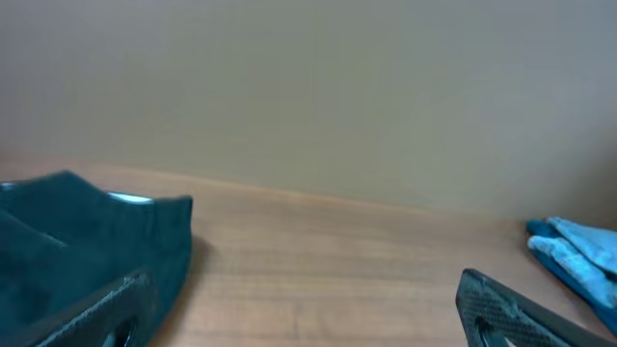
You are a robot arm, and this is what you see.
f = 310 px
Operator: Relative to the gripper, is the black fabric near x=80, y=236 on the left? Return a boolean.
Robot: true
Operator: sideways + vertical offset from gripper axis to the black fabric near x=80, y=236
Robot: left by 270 millimeters, down by 155 millimeters
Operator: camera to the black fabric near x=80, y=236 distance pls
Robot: approx. 365 millimeters
